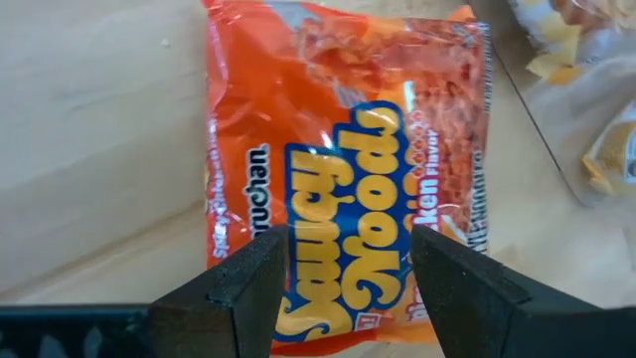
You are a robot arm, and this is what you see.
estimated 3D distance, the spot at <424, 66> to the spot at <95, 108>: 12 cm
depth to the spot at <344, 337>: 12 cm
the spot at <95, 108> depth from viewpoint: 12 cm
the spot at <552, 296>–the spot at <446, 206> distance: 6 cm
